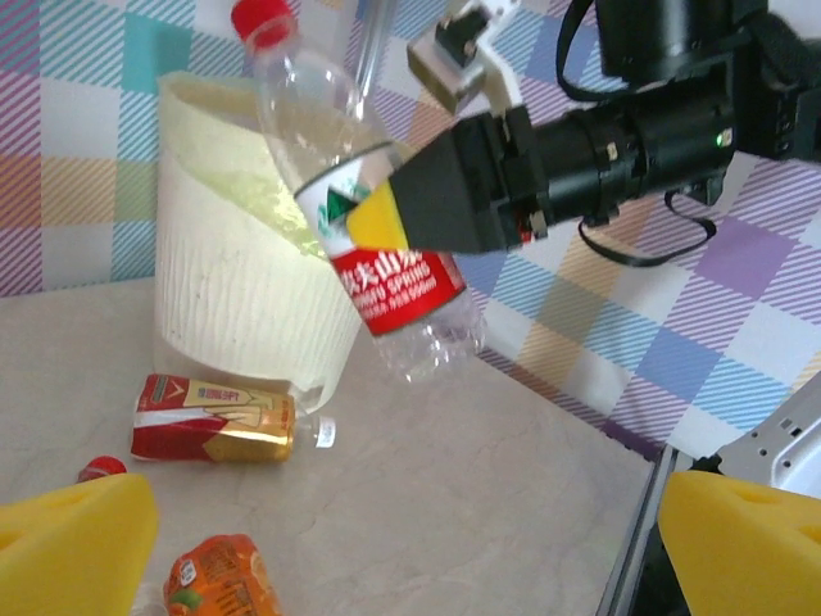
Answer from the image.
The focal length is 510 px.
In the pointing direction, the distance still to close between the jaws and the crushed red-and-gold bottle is 286 millimetres.
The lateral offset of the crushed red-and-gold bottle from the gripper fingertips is 167 millimetres to the left.
